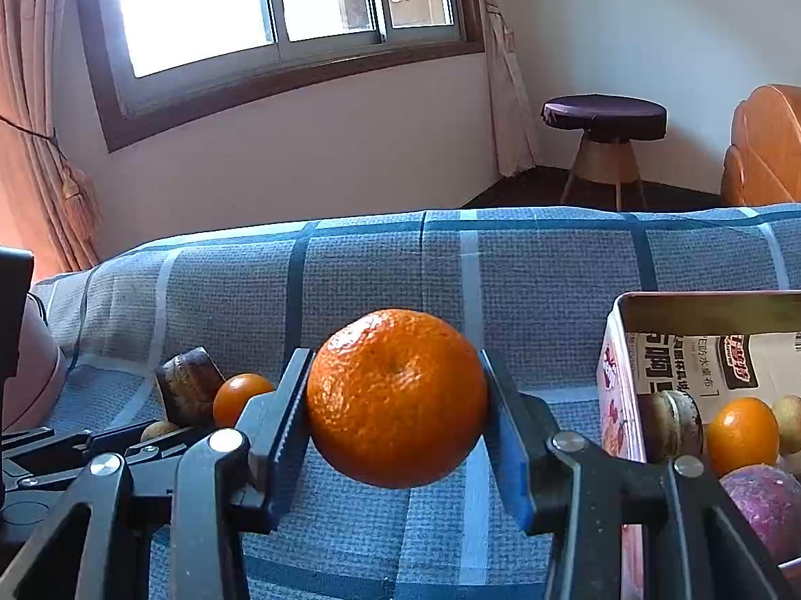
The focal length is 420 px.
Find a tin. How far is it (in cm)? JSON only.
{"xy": [732, 304], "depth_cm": 17.1}
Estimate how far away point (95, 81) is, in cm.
74.3
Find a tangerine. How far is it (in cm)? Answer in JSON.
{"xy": [397, 398], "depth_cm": 8.7}
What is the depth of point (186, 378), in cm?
19.8
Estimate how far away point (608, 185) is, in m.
1.759
